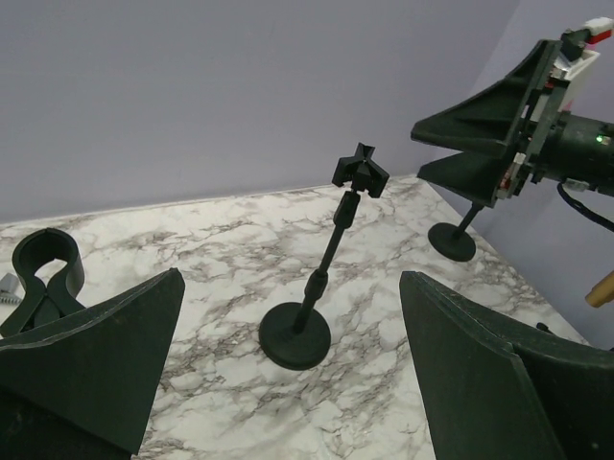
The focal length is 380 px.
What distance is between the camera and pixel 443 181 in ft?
1.294

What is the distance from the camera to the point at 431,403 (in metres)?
0.114

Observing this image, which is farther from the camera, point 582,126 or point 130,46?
point 130,46

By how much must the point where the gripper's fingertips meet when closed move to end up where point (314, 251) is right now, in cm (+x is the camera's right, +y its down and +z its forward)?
(1.5, 1.3, 56.3)

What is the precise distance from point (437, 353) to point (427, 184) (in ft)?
3.119

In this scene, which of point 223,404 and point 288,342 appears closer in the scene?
point 223,404

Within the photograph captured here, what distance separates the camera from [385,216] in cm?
85.2

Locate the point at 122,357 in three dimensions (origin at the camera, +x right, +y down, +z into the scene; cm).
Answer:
(-5.0, 3.3, 10.0)

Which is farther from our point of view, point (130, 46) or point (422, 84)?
point (422, 84)

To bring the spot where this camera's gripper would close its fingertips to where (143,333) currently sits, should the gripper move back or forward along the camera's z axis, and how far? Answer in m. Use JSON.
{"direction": "back", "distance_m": 0.036}

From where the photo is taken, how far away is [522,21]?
0.771 metres

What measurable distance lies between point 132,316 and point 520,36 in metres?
0.940

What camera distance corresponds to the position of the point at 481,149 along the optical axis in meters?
0.297

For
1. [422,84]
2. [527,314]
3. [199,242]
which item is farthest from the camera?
[422,84]

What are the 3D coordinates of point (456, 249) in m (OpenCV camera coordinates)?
(0.318, 0.033, 0.812)

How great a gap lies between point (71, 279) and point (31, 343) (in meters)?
0.248

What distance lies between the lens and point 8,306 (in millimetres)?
491

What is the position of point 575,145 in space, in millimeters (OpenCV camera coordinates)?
(216, -73, 302)

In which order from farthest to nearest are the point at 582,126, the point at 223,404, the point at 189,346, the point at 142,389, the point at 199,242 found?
the point at 199,242 → the point at 189,346 → the point at 223,404 → the point at 582,126 → the point at 142,389

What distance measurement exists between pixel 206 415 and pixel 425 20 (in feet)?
2.448

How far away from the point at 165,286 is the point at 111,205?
60.7 cm

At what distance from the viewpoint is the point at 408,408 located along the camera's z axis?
533 mm

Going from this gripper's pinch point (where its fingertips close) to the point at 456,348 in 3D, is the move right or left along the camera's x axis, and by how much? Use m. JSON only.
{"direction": "right", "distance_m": 0.044}

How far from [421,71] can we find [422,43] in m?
0.061

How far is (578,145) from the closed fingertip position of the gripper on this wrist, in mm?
286

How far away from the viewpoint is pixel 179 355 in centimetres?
50.5

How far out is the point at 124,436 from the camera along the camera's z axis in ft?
0.332
